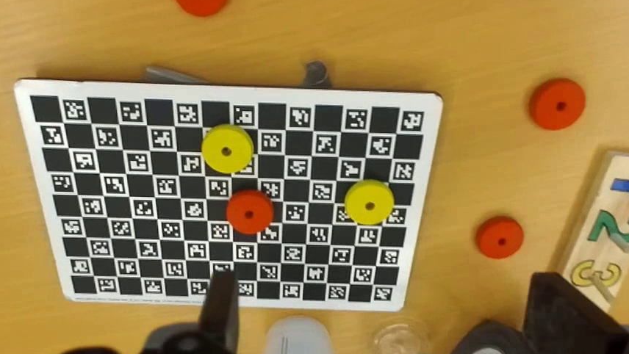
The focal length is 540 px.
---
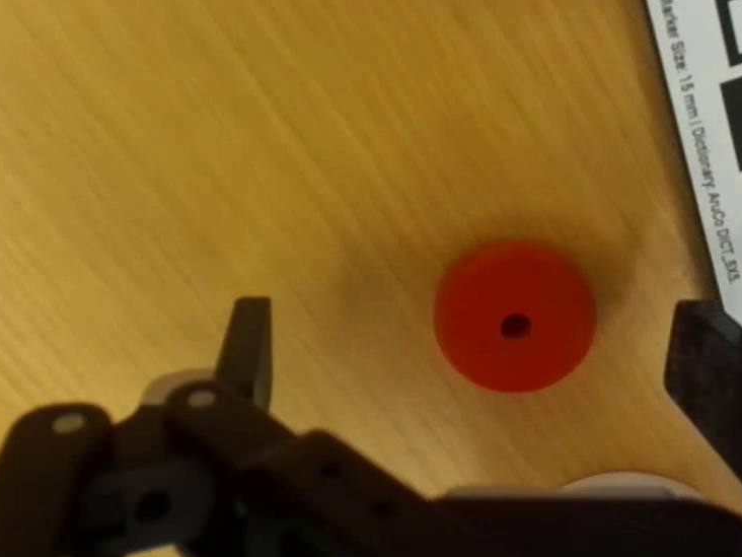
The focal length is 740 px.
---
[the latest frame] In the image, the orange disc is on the right.
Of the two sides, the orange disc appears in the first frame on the right.
